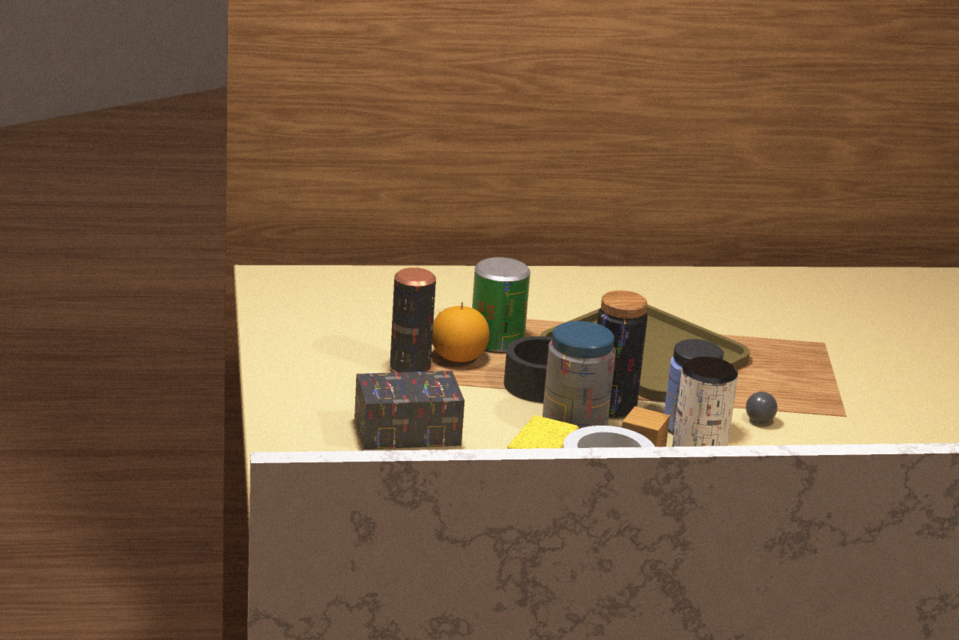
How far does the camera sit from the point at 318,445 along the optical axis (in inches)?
84.38

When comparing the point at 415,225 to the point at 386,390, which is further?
the point at 415,225

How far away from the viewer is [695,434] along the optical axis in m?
2.13

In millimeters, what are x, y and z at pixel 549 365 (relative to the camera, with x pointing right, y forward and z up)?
(85, 2181, -55)

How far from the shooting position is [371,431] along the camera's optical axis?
2.13m

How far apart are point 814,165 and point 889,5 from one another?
0.26 meters

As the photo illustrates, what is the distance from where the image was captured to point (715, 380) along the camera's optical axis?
82.69 inches

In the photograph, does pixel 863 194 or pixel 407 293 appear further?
pixel 863 194

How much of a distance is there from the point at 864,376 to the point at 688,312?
0.918 feet

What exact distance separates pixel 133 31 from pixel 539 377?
12.243 feet

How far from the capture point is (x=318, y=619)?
5.685 ft

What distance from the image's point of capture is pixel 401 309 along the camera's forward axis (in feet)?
7.49

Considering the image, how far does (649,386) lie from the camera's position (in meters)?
2.31

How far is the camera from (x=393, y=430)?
2138 millimetres

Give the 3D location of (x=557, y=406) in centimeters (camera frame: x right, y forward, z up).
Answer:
(9.5, 218.3, -10.5)

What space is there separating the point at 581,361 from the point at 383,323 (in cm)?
40.8

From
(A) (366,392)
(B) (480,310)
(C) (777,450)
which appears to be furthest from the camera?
(B) (480,310)

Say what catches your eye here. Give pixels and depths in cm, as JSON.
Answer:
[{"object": "box", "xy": [408, 410], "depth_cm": 213.0}, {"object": "ball", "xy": [761, 407], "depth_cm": 224.8}]
